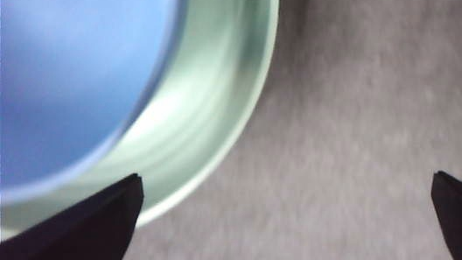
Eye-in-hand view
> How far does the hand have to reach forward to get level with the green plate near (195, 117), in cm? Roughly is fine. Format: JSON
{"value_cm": 5}
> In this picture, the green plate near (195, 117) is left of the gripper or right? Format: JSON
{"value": "left"}
